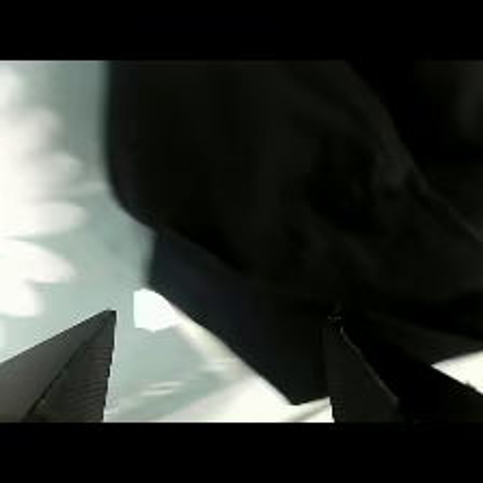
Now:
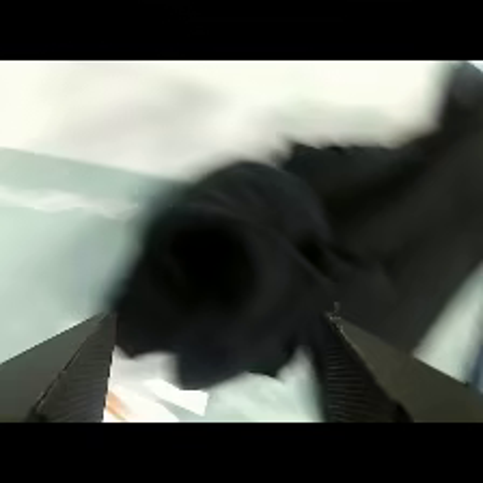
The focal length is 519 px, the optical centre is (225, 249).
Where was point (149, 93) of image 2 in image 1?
out of view
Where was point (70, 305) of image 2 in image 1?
out of view
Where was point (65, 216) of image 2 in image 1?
out of view
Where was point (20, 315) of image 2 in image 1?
out of view
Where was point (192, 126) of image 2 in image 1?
out of view
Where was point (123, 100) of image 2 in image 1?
out of view
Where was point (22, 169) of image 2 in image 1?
out of view
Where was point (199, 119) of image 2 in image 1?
out of view
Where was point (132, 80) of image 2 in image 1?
out of view
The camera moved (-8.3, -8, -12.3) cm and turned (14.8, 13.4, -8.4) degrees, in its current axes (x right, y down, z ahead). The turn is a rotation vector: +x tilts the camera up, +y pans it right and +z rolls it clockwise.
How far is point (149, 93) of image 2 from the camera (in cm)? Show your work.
Match in image 1: out of view, so can't triangulate
Estimated depth ~ 24.6 cm
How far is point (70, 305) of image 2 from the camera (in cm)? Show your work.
Match in image 1: out of view, so can't triangulate
Estimated depth ~ 23.6 cm
